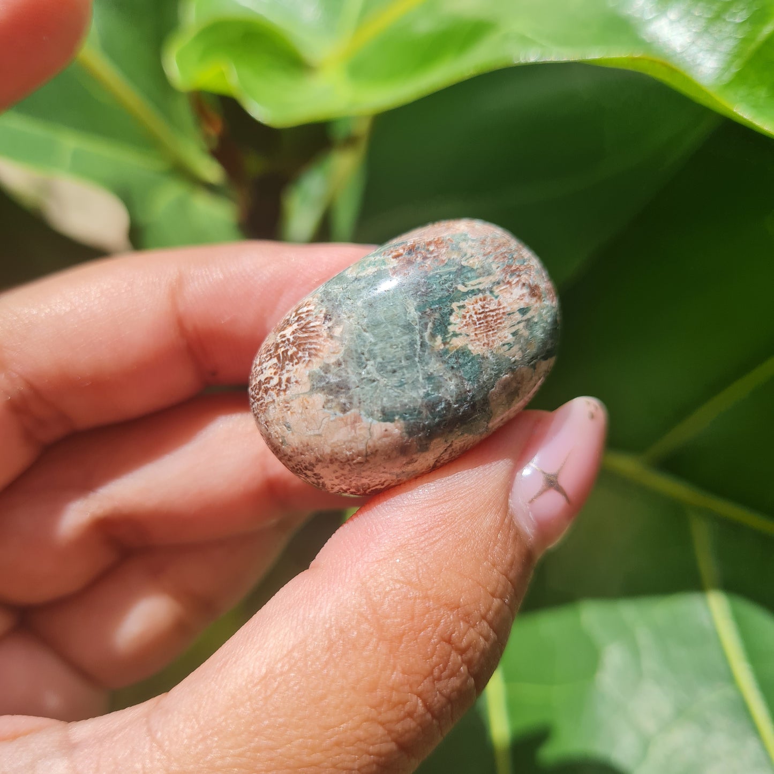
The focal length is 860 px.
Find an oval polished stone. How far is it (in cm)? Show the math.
Location: (405, 357)
Endpoints: (271, 447), (542, 269)
Size in the image = √((542 − 271)² + (447 − 269)²) = 324 px
True size ≈ 3.6 cm
Distance = focal length × true size / size in the image = 860 × 3.6 / 324 = 9.6 cm
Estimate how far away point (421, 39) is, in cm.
10.9
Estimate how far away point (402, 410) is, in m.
0.093
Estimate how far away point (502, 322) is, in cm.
9.5
